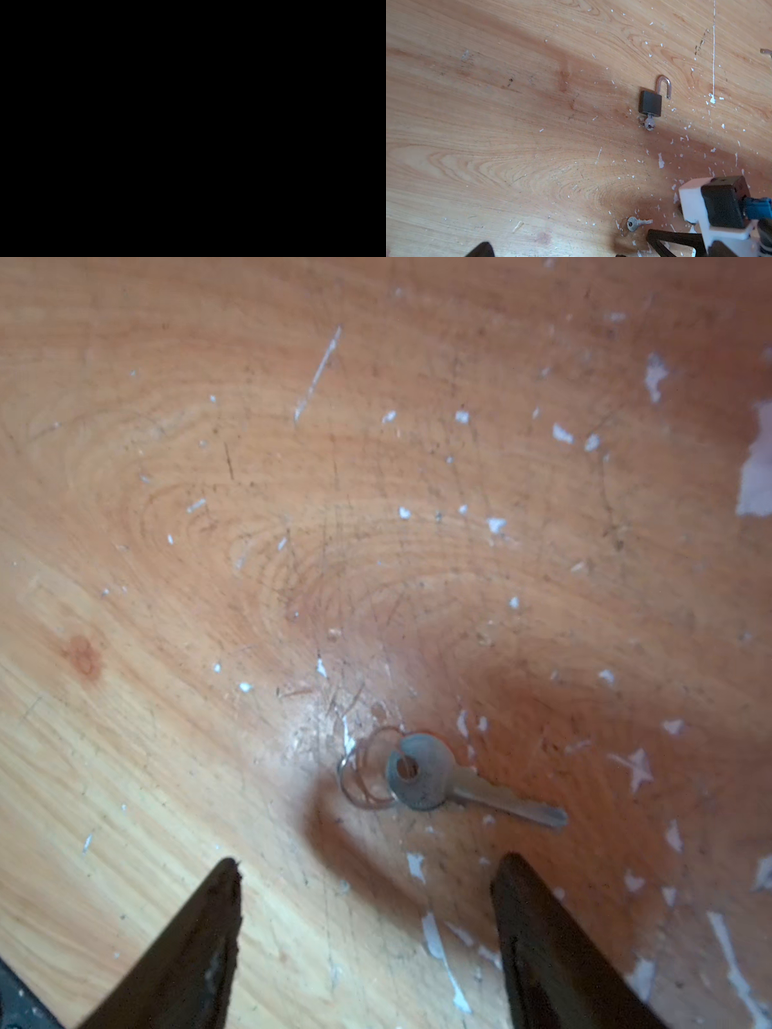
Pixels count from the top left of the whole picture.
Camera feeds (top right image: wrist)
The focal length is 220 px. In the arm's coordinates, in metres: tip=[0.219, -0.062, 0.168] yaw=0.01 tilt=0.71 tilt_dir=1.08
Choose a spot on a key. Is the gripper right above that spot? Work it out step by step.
Key: pixel (649, 123)
Spot straight below the gripper: (541, 197)
Error right in the image ≈ 0.138 m
Error up in the image ≈ 0.085 m
Image right, in the arm's axes = (cos(yaw), sin(yaw)) = (cos(0.01), sin(0.01)) = (1.000, 0.010)
Image up, in the arm's axes = (-sin(yaw), cos(yaw)) = (-0.010, 1.000)
Move = error right × image right + error up × image up = 0.138 × (1.000, 0.010) + 0.085 × (-0.010, 1.000) = (0.137, 0.086) m
Goal = tip + move = (0.219, -0.062) + (0.137, 0.086) = (0.356, 0.024) m
Distance to move = √(0.137² + 0.086²) = 0.162 m
Lined up (within 0.02 m)? 0.162 ≥ 0.02, so no
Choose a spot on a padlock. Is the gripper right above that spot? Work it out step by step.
Padlock: pixel (651, 103)
Spot straight below the gripper: (541, 197)
Error right in the image ≈ 0.141 m
Error up in the image ≈ 0.111 m
Image right, in the arm's axes = (cos(yaw), sin(yaw)) = (cos(0.01), sin(0.01)) = (1.000, 0.010)
Image up, in the arm's axes = (-sin(yaw), cos(yaw)) = (-0.010, 1.000)
Move = error right × image right + error up × image up = 0.141 × (1.000, 0.010) + 0.111 × (-0.010, 1.000) = (0.140, 0.112) m
Goal = tip + move = (0.219, -0.062) + (0.140, 0.112) = (0.359, 0.050) m
Distance to move = √(0.140² + 0.112²) = 0.179 m
Lined up (within 0.02 m)? 0.179 ≥ 0.02, so no
